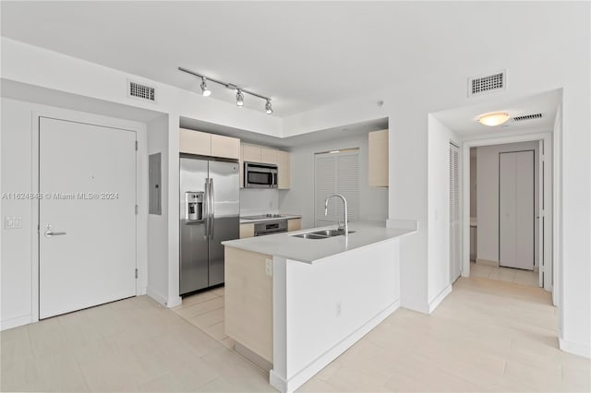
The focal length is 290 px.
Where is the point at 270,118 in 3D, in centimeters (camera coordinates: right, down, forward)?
(-40, -123, 464)

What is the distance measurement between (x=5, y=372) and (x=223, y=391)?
5.63 ft

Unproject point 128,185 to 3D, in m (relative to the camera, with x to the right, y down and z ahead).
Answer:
(-2.14, -0.14, 3.79)

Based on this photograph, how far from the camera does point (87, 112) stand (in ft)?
11.0

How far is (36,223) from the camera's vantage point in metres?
3.12

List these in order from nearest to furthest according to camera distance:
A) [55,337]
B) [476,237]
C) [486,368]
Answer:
[486,368]
[55,337]
[476,237]

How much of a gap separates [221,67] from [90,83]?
4.08 ft

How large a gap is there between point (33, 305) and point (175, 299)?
1.38 m

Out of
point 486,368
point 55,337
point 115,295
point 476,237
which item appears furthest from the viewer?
point 476,237

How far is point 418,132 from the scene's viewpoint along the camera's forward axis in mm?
3293

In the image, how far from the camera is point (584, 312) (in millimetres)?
2400

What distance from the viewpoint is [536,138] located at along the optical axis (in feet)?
13.0

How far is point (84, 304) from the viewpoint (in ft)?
11.2

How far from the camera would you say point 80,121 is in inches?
133

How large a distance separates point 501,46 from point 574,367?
2.65m

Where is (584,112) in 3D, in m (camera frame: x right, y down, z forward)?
(2.35, -0.69, 2.39)

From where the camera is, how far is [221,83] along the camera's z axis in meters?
3.21

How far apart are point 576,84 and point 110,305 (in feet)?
17.0

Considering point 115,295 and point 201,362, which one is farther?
point 115,295

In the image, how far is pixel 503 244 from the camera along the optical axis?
5188 mm

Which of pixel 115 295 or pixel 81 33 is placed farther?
pixel 115 295

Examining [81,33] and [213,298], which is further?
[213,298]

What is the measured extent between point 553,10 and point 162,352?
3959 mm
